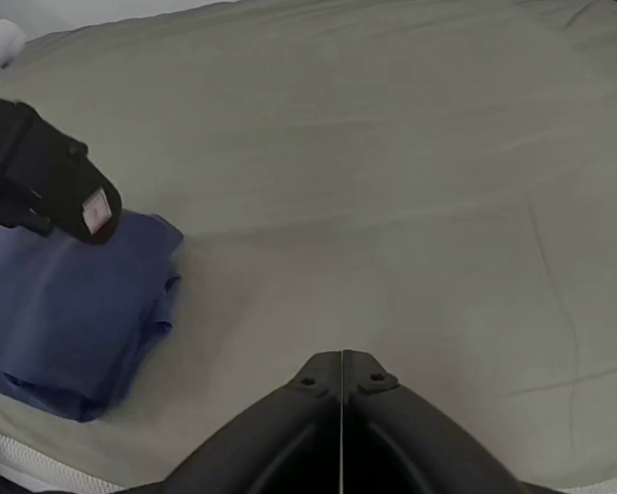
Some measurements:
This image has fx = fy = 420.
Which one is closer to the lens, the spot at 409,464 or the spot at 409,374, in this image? the spot at 409,464
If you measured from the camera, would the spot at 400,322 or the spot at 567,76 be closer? the spot at 400,322
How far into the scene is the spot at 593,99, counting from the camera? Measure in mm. 435 millimeters
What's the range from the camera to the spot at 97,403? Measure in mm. 248 millimeters
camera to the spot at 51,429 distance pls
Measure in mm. 260 millimeters
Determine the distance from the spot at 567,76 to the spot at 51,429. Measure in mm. 703 millimeters
